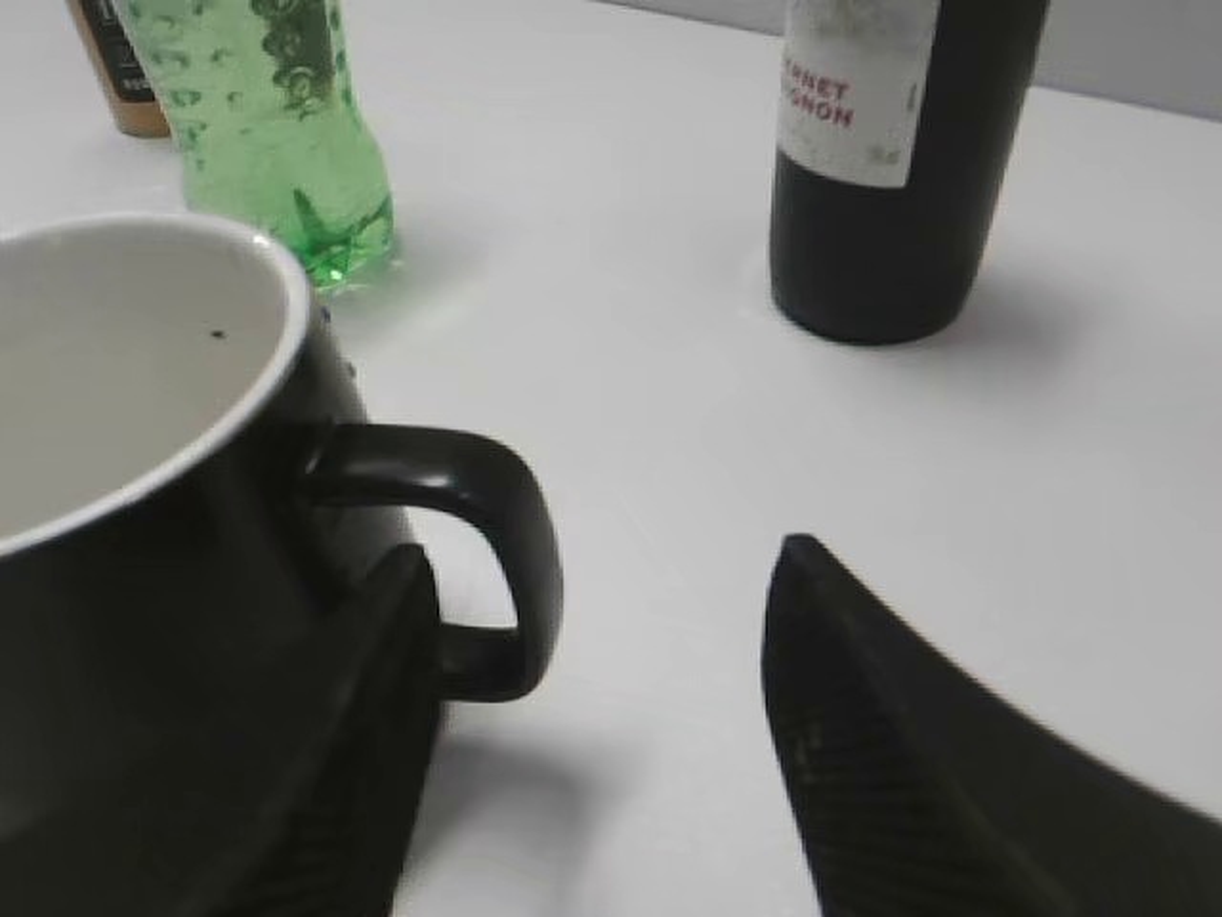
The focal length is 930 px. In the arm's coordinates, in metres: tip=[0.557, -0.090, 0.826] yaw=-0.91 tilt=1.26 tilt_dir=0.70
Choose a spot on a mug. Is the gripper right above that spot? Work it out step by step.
Mug: pixel (132, 633)
Going straight down, the gripper lands at: (635, 829)
Error right in the image ≈ -0.053 m
Error up in the image ≈ -0.007 m, ignoring height (the point only appears above the landing spot because of the viewpoint)
Image right, in the arm's axes = (cos(yaw), sin(yaw)) = (cos(-0.91), sin(-0.91)) = (0.614, -0.790)
Image up, in the arm's axes = (-sin(yaw), cos(yaw)) = (0.790, 0.614)
Move = error right × image right + error up × image up = -0.053 × (0.614, -0.790) + (-0.007) × (0.790, 0.614) = (-0.038, 0.038) m
Goal = tip + move = (0.557, -0.090) + (-0.038, 0.038) = (0.519, -0.052) m
Distance to move = √((-0.038)² + 0.038²) = 0.054 m
Lined up (within 0.02 m)? 0.054 ≥ 0.02, so no
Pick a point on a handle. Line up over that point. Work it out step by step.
Handle: pixel (508, 554)
Going straight down, the gripper lands at: (635, 829)
Error right in the image ≈ -0.014 m
Error up in the image ≈ 0.015 m
Image right, in the arm's axes = (cos(yaw), sin(yaw)) = (cos(-0.91), sin(-0.91)) = (0.614, -0.790)
Image up, in the arm's axes = (-sin(yaw), cos(yaw)) = (0.790, 0.614)
Move = error right × image right + error up × image up = -0.014 × (0.614, -0.790) + 0.015 × (0.790, 0.614) = (0.003, 0.020) m
Goal = tip + move = (0.557, -0.090) + (0.003, 0.020) = (0.560, -0.070) m
Distance to move = √(0.003² + 0.020²) = 0.02022 m
Lined up before moving (within 0.02 m)? 0.02022 ≥ 0.02, so no
